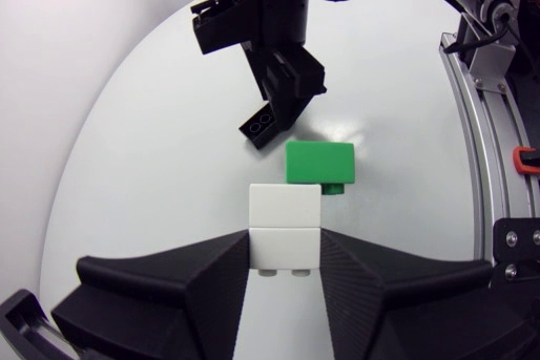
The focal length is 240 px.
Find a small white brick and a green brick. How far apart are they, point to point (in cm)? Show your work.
Small white brick: at (284, 247), depth ≈ 10.3 cm
Green brick: at (318, 161), depth ≈ 11.0 cm
Gap across the image ≈ 4.2 cm
Depth gap = 11.0 - 10.3 = 0.7 cm
Total distance = √(gap across the image² + depth gap²) = √(4.2² + 0.7²) = 4.3 cm
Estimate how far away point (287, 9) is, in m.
0.163
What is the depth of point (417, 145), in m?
0.235
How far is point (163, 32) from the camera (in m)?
0.581
